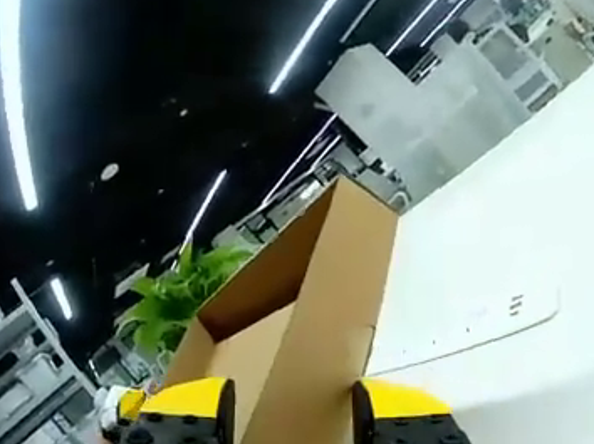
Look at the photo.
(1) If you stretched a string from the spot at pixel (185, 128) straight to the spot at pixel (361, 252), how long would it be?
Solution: 370.9 centimeters
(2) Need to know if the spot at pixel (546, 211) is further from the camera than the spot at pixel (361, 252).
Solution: yes
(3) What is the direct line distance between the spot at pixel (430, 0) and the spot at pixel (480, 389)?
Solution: 553.5 centimeters
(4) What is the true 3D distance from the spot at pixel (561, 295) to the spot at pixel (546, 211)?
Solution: 15.0 centimeters
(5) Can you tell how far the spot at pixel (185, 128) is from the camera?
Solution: 350.6 centimeters
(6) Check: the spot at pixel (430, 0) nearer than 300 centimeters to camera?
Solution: no
